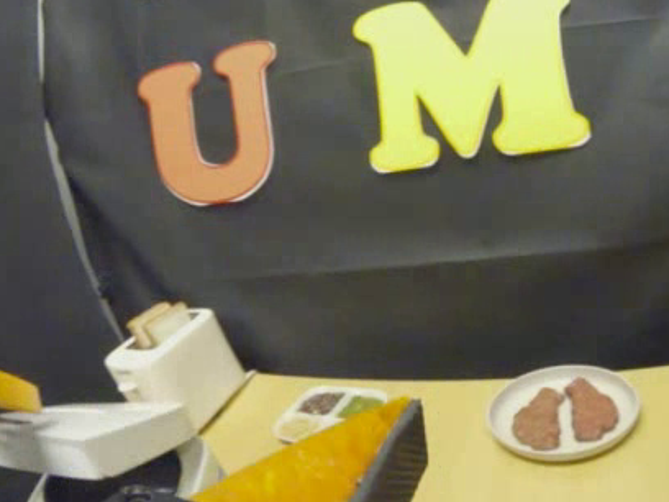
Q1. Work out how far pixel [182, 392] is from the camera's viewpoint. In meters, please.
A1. 0.803 meters

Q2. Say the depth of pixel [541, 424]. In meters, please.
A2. 0.609 meters

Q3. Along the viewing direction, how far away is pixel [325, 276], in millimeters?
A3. 924 millimeters

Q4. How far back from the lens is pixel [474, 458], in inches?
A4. 23.7 inches

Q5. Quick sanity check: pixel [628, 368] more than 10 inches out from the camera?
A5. Yes

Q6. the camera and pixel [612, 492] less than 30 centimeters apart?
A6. No

